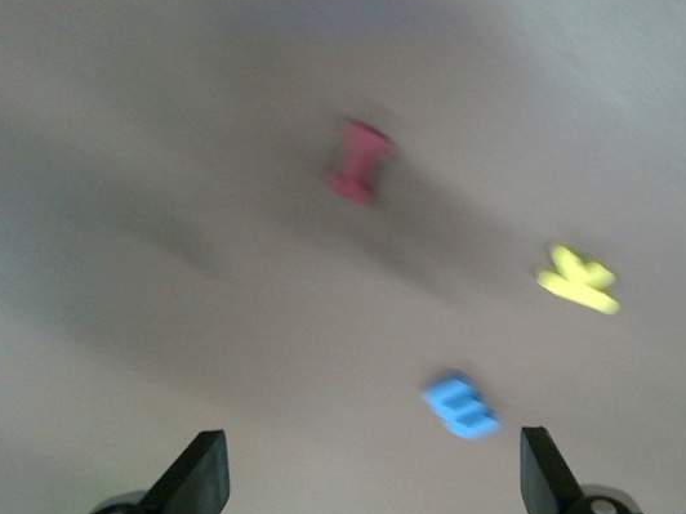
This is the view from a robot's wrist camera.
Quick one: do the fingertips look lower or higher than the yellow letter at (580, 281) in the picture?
Lower
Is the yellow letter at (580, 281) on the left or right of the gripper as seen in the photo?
Right
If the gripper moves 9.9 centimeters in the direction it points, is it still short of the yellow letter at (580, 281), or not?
No
